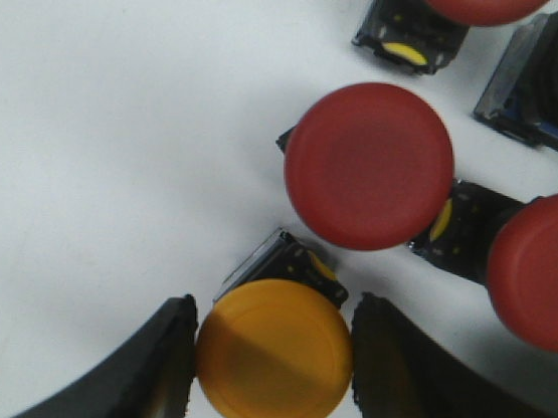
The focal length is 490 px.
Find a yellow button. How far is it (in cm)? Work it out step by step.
Pixel: (273, 344)
Opposite edges: (197, 357), (351, 357)
Span in pixels = 351 - 197 = 154 px
Actual span: about 3.7 cm
Depth = focal length * actual span / span in pixels = 490 * 3.7 / 154 = 11.8 cm
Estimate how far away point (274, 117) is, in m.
0.18
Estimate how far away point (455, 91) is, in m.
0.18
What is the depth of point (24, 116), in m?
0.18
